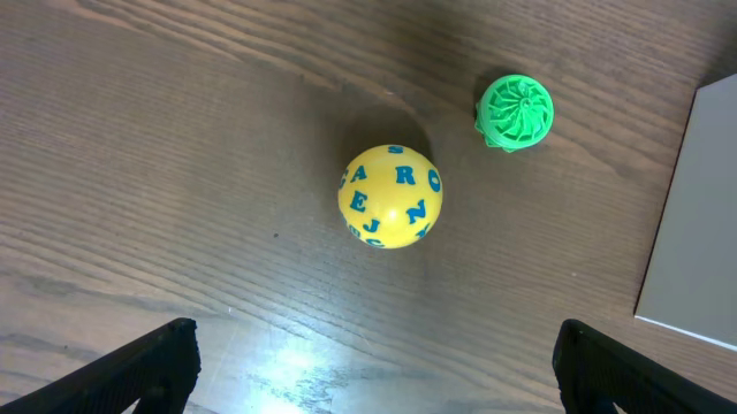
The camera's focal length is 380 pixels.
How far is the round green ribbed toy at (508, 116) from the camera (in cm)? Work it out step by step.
Actual size ≈ 5.5 cm
Endpoints: (482, 133), (547, 92)
Apparent size = √((547 − 482)² + (133 − 92)²) = 77 px
Depth = focal length × actual size ÷ apparent size = 380 × 5.5 ÷ 77 = 27.1 cm
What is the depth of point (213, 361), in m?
0.263
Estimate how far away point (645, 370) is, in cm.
6.8
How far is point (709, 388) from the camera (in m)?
0.279
